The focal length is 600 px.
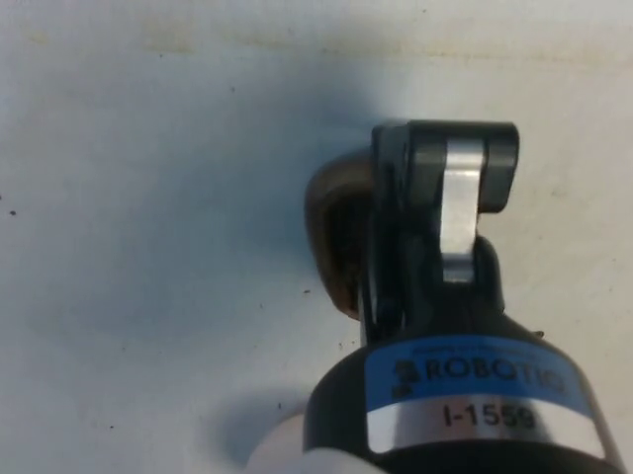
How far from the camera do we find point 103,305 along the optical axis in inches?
12.84

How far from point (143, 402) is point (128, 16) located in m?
0.251

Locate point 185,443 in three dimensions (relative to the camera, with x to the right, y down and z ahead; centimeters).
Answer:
(-9.3, 13.7, 42.1)

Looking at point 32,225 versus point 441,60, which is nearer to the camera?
point 441,60

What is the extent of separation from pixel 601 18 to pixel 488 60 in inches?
1.68

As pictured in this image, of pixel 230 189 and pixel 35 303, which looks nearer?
pixel 230 189

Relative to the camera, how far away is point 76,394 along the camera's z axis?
0.380m

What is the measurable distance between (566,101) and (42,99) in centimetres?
21.3

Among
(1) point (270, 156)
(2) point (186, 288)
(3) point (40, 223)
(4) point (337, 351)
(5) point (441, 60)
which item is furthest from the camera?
(4) point (337, 351)

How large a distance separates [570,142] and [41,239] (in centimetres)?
24.9

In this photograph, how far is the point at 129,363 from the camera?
0.361 metres

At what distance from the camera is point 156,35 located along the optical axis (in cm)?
22.8

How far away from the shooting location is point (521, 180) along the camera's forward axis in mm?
276

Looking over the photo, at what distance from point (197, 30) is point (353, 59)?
0.197ft

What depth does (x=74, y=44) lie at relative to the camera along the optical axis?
23.0 cm

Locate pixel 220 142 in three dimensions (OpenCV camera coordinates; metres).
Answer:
(-0.042, -0.045, 0.259)

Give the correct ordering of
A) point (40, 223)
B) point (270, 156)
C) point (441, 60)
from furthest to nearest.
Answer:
point (40, 223) → point (270, 156) → point (441, 60)

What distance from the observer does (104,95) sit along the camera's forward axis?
244 millimetres

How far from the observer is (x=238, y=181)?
0.272 metres

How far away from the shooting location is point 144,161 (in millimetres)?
265

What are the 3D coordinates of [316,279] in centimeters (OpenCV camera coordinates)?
(-0.1, 1.7, 31.6)

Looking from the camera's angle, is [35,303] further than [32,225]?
Yes

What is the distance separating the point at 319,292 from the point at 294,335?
3.8 cm
